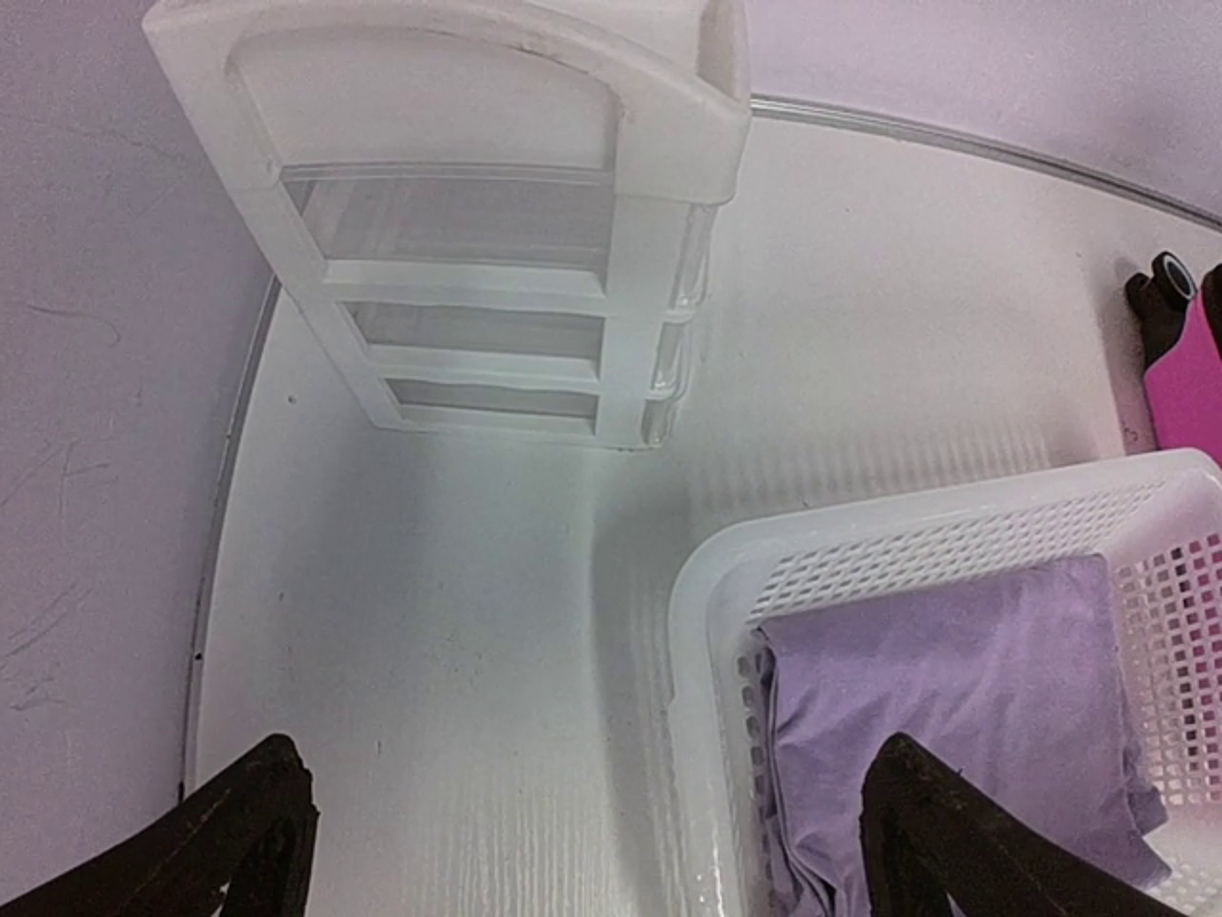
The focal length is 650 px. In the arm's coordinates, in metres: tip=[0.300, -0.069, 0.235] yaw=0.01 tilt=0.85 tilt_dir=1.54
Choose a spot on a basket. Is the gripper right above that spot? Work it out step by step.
Basket: pixel (917, 554)
Where the gripper would land: (569, 738)
Error right in the picture ~ 0.157 m
Error up in the picture ~ 0.074 m
Picture right, in the arm's axes = (cos(yaw), sin(yaw)) = (cos(0.01), sin(0.01)) = (1.000, 0.010)
Picture up, in the arm's axes = (-sin(yaw), cos(yaw)) = (-0.010, 1.000)
Move = error right * picture right + error up * picture up = 0.157 * (1.000, 0.010) + 0.074 * (-0.010, 1.000) = (0.156, 0.076) m
New position = tip + move = (0.300, -0.069) + (0.156, 0.076) = (0.456, 0.007) m
Length of the move = sqrt(0.156**2 + 0.076**2) = 0.174 m
Lined up (within 0.02 m)? 0.174 >= 0.02, so no
